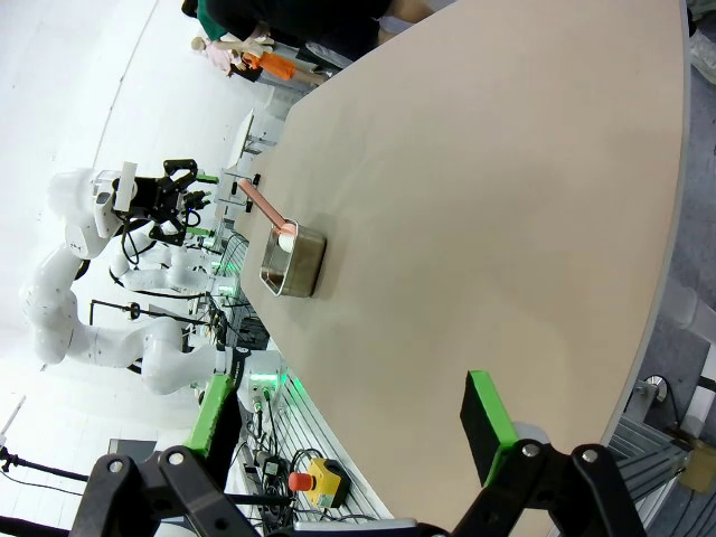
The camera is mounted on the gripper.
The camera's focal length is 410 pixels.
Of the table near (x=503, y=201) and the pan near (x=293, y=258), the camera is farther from the pan.
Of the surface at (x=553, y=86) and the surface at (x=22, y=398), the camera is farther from the surface at (x=22, y=398).
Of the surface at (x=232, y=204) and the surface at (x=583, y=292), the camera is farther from the surface at (x=232, y=204).
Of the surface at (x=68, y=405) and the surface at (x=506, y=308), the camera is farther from the surface at (x=68, y=405).
